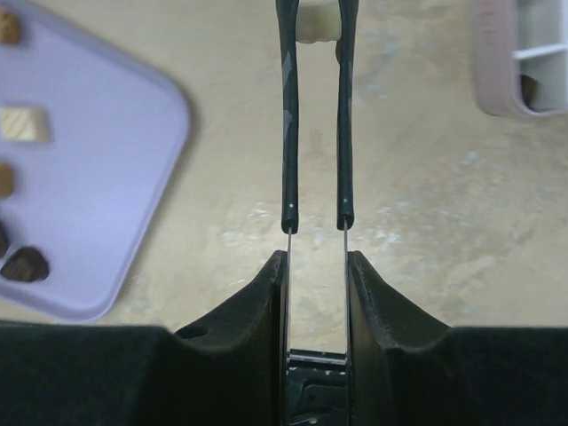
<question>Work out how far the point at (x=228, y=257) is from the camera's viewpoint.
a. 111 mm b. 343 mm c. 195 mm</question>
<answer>b. 343 mm</answer>
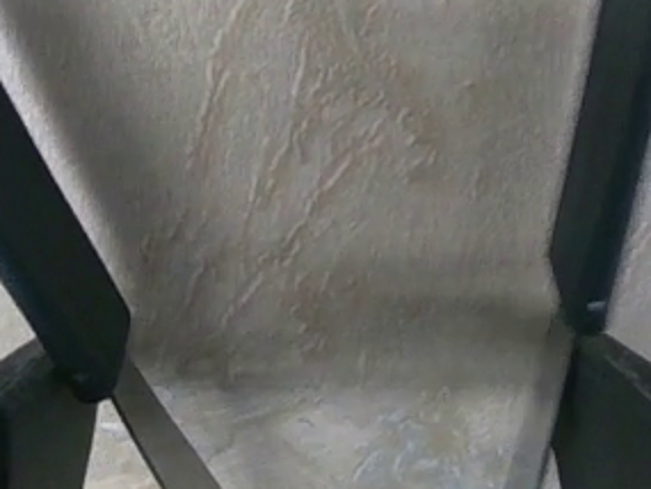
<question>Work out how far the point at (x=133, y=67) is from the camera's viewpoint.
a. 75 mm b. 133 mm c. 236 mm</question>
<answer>b. 133 mm</answer>
